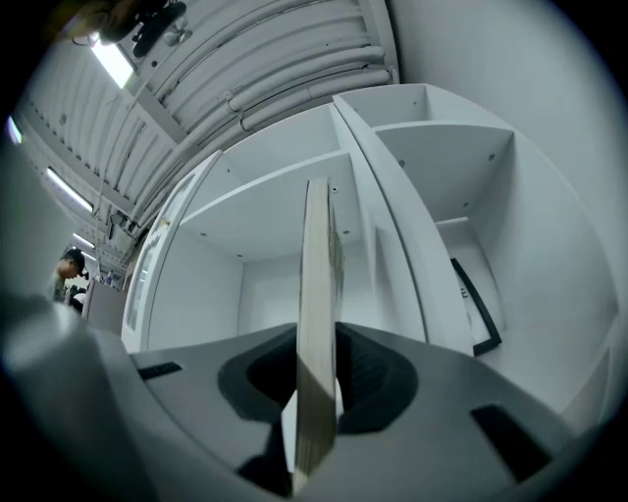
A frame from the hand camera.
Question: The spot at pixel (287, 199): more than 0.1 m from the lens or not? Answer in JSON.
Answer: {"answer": true}

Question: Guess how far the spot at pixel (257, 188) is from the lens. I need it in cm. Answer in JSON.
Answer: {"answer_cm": 21.5}

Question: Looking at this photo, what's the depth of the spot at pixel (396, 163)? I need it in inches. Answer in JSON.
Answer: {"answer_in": 4.4}

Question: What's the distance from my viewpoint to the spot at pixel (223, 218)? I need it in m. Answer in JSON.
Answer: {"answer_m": 0.266}

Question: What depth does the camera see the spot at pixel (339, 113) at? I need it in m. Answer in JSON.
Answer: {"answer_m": 0.251}

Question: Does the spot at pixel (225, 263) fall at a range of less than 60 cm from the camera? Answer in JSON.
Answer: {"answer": true}

